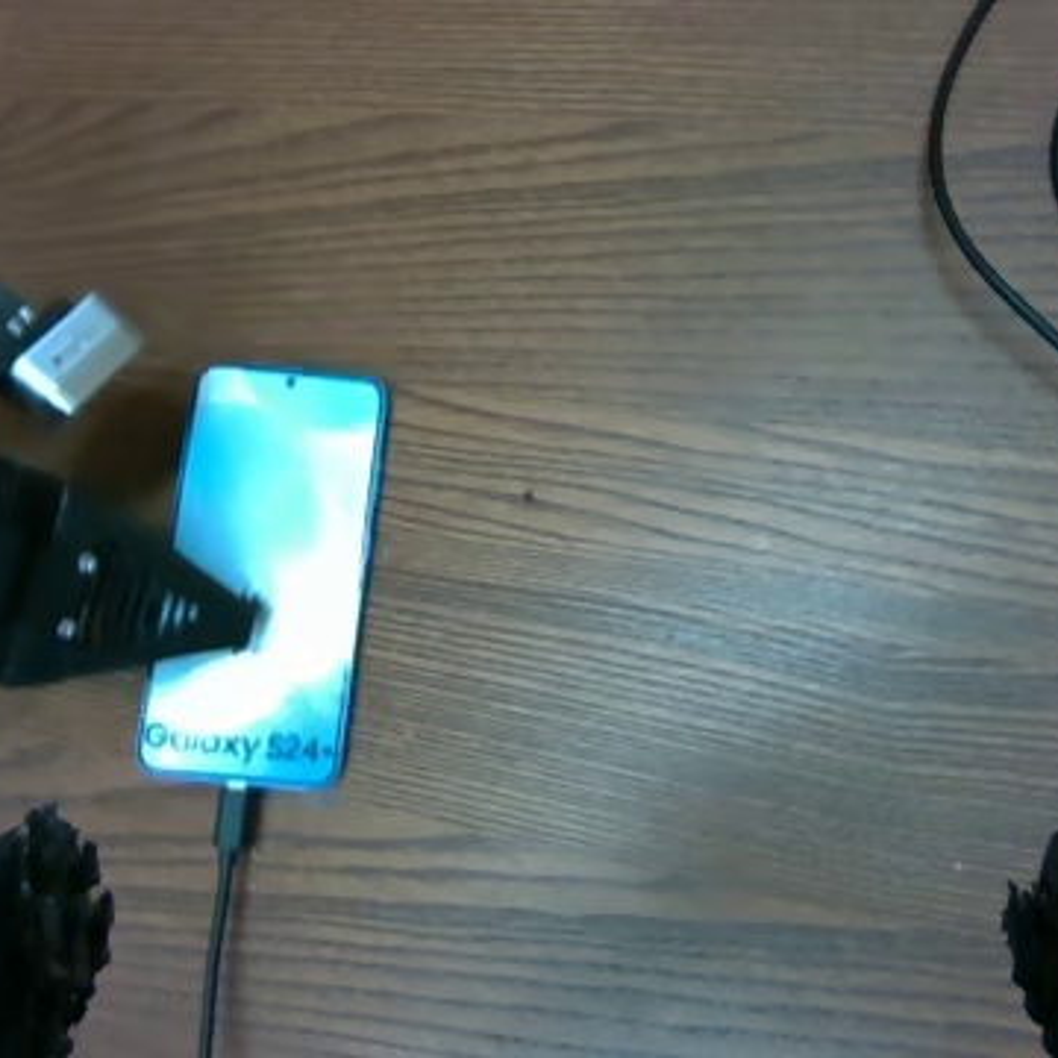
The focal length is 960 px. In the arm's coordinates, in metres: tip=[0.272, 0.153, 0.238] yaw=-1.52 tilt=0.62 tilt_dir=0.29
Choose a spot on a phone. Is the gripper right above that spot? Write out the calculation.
Phone: pixel (280, 459)
Spot straight below the gripper: (699, 745)
Gap right in the image ≈ -0.161 m
Gap up in the image ≈ 0.107 m
Image right, in the arm's axes = (cos(yaw), sin(yaw)) = (cos(-1.52), sin(-1.52)) = (0.051, -0.999)
Image up, in the arm's axes = (-sin(yaw), cos(yaw)) = (0.999, 0.051)
Move = gap right × image right + gap up × image up = -0.161 × (0.051, -0.999) + 0.107 × (0.999, 0.051) = (0.099, 0.166) m
Goal = tip + move = (0.272, 0.153) + (0.099, 0.166) = (0.371, 0.319) m
Distance to move = √(0.099² + 0.166²) = 0.193 m
Lined up (within 0.02 m)? 0.193 ≥ 0.02, so no
